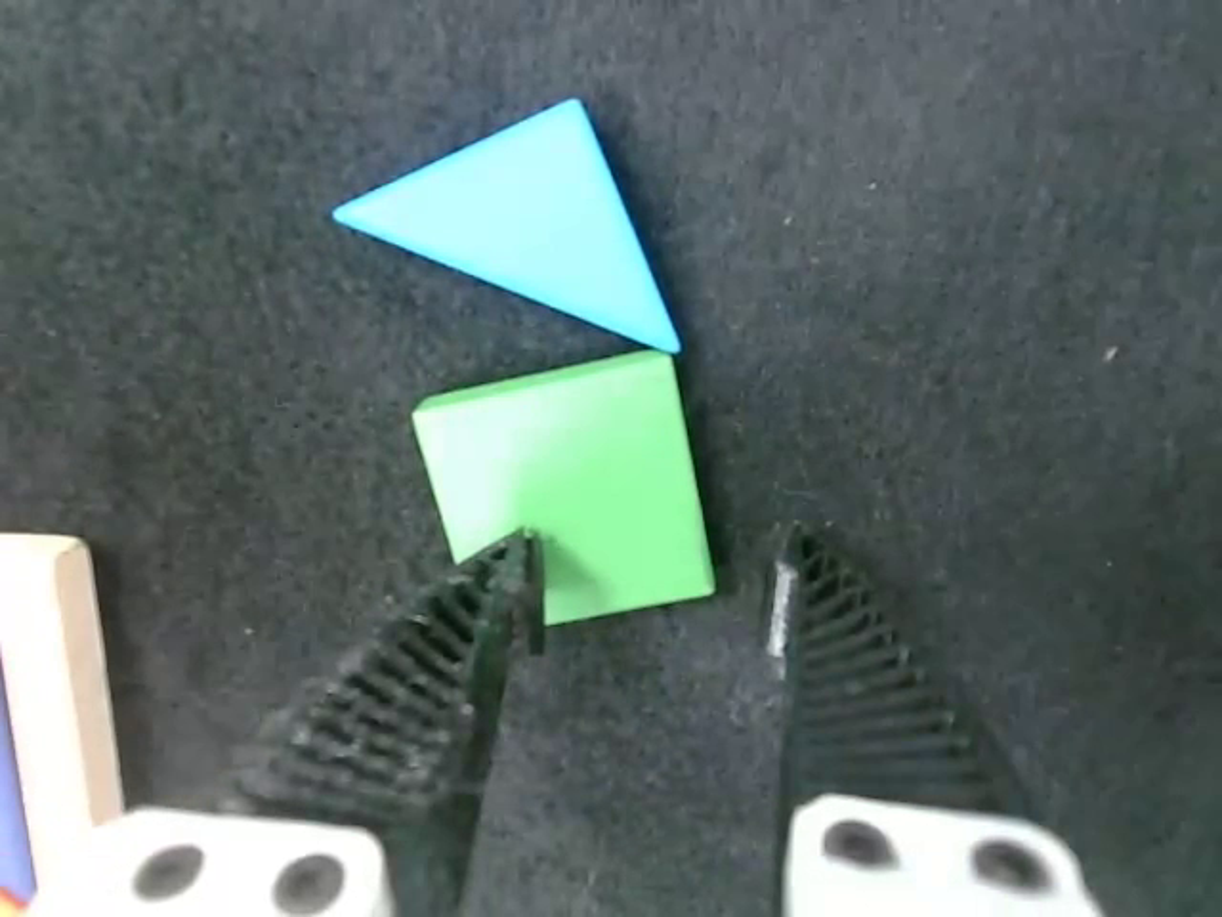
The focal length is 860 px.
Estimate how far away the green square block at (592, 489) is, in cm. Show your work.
Real size: about 3.5 cm
Endpoints: (444, 519), (691, 470)
Size in pixels = sqrt((691 - 444)^2 + (519 - 470)^2) = 252 px
Distance = focal length * real size / size in pixels = 860 * 3.5 / 252 = 11.9 cm
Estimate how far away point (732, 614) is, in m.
0.13
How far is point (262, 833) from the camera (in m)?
0.08
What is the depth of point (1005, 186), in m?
0.12
